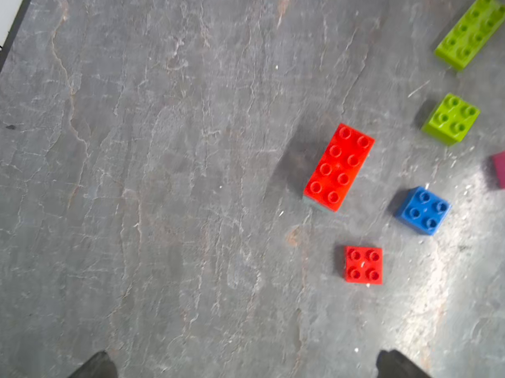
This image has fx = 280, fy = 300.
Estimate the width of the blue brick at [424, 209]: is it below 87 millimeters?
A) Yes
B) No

A)

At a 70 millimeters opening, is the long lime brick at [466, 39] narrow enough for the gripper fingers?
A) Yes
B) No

A)

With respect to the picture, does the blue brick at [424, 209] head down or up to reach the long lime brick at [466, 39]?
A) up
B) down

A)

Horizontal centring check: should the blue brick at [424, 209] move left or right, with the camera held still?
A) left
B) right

A)

